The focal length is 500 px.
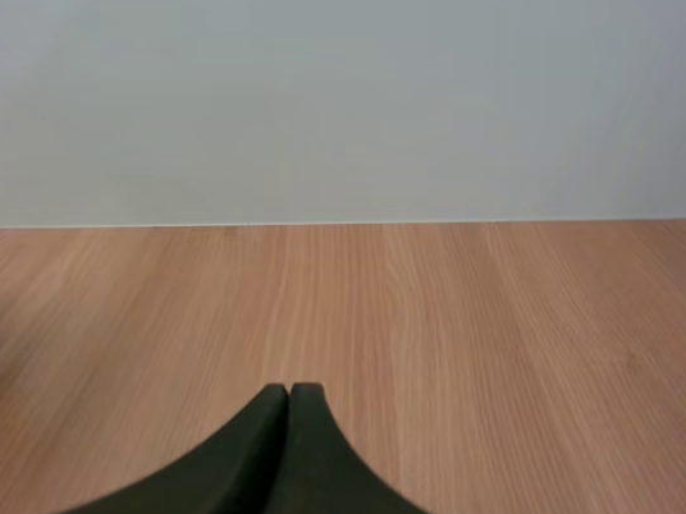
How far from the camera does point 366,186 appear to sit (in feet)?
1.35

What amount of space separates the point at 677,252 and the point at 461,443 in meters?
0.26

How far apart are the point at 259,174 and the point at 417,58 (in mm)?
152

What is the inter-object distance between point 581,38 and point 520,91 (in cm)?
5.1

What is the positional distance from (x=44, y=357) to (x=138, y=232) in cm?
14.9

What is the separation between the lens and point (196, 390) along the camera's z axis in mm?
284

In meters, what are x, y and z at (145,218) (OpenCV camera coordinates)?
(-0.172, -0.034, 0.433)

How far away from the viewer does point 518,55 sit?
34.9cm

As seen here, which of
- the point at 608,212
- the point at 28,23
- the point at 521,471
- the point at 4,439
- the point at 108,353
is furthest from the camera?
the point at 608,212

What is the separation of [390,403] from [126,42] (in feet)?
0.99

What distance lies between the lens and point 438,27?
34.0 cm

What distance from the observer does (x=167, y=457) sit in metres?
0.25

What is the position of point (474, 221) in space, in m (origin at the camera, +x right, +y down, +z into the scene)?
(0.113, -0.030, 0.427)

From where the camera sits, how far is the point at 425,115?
1.230ft

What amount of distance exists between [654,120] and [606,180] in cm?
5.5

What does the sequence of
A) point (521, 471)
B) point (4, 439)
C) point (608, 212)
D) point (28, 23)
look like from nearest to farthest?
point (521, 471) < point (4, 439) < point (28, 23) < point (608, 212)

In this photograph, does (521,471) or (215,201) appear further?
(215,201)

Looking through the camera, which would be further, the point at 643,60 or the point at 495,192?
the point at 495,192

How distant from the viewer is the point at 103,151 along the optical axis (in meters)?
0.40

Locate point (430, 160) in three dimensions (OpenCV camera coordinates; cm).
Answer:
(7.0, -7.7, 39.6)

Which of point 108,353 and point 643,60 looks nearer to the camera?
point 108,353

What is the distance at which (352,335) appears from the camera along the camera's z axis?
31.7cm

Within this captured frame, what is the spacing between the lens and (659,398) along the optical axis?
10.50 inches
